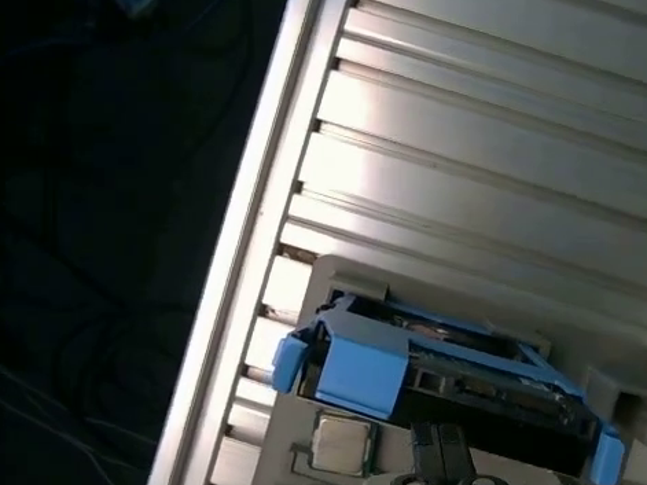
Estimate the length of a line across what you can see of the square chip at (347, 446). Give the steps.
Physical span ~ 3.3 cm
Opposite edges: (312, 439), (367, 450)
Span in pixels = sqrt((367 - 312)**2 + (450 - 439)**2) = 56 px
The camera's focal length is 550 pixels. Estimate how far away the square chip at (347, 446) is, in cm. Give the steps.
Distance from the camera = focal length * physical span / span in pixels = 550 * 3.3 / 56 = 32.4 cm
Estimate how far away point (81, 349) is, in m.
1.164
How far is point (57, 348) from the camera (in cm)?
116.5
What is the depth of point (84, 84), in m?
1.131
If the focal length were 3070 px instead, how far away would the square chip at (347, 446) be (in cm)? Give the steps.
Distance from the camera = focal length * physical span / span in pixels = 3070 * 3.3 / 56 = 180.9 cm
